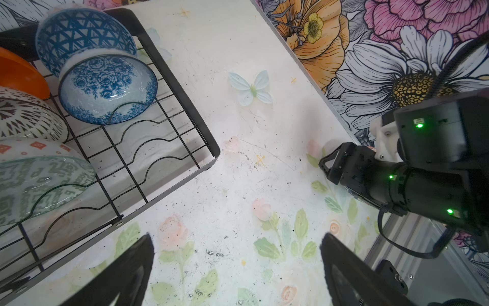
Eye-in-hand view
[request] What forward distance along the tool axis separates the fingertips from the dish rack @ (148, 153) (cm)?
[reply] 20.0 cm.
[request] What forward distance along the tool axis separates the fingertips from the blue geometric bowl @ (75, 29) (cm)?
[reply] 19.5 cm.
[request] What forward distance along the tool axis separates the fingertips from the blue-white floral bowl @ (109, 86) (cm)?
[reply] 22.9 cm.
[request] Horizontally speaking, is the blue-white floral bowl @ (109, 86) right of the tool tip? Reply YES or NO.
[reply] NO.
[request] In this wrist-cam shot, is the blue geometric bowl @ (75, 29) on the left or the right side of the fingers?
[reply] Left.
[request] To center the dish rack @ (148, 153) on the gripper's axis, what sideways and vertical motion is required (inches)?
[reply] Left by 5.9 in, down by 2.1 in.
